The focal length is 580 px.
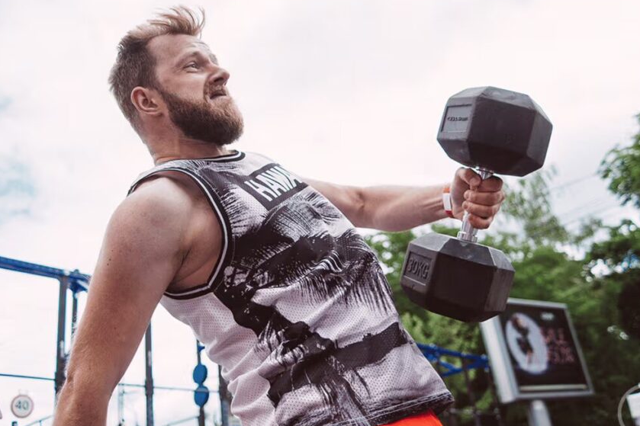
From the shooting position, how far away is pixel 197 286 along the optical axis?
51.1 inches

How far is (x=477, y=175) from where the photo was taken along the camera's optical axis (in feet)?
5.34

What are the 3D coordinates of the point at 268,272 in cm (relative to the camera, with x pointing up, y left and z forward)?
(-13, 11, 129)

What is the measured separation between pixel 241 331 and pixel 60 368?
14.9 ft

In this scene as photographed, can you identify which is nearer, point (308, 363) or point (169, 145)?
point (308, 363)

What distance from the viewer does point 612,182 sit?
13.8 metres

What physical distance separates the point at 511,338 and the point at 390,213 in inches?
502

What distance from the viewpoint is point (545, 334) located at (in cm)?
1464

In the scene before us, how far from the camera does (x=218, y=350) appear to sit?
1.35 metres

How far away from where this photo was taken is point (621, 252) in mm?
16226

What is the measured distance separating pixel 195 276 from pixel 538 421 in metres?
14.5

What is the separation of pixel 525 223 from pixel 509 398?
7.81m

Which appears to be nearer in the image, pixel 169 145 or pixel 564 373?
pixel 169 145

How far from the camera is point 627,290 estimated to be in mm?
15835

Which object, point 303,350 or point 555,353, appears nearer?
point 303,350

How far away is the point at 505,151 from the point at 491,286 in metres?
0.35

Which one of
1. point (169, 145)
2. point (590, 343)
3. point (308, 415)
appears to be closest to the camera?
point (308, 415)

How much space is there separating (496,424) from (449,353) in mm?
7766

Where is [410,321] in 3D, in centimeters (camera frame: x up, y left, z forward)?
(-320, -265, 1720)

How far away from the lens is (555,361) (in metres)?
14.6

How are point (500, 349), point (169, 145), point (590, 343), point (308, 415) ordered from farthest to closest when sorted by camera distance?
point (590, 343) → point (500, 349) → point (169, 145) → point (308, 415)

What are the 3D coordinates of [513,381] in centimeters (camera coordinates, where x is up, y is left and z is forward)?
(-378, -433, 1319)

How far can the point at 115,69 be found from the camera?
172 cm
